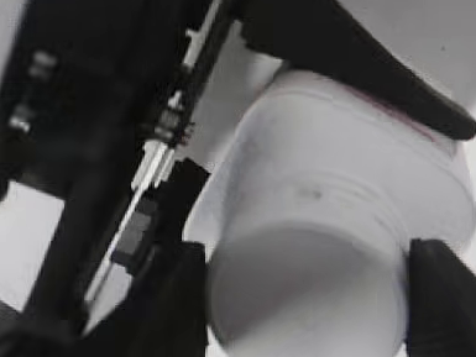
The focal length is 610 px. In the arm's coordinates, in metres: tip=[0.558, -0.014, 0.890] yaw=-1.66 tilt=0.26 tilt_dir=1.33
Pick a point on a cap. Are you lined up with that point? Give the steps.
Cap: at (307, 298)
Where the gripper would land: (310, 286)
Gap right in the picture ≈ 0.002 m
Gap up in the picture ≈ 0.005 m
Picture right, in the arm's axes = (cos(yaw), sin(yaw)) = (cos(-1.66), sin(-1.66)) = (-0.089, -0.996)
Picture up, in the arm's axes = (-sin(yaw), cos(yaw)) = (0.996, -0.089)
Move = gap right · picture right + gap up · picture up = 0.002 · (-0.089, -0.996) + 0.005 · (0.996, -0.089) = (0.005, -0.002) m
Goal = tip + move = (0.558, -0.014) + (0.005, -0.002) = (0.563, -0.016) m
Distance to move = √(0.005² + (-0.002)²) = 0.005 m
Lined up (within 0.02 m)? 0.005 < 0.02, so yes
